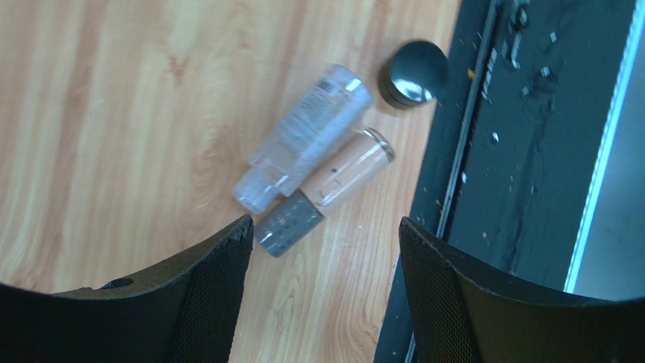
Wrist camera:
Prompt: What's the remaining forward stroke to the beige foundation bottle (m)? Answer in a sentence.
Response: Projected onto the approach axis, the distance from the fingertips to the beige foundation bottle comes to 0.065m.

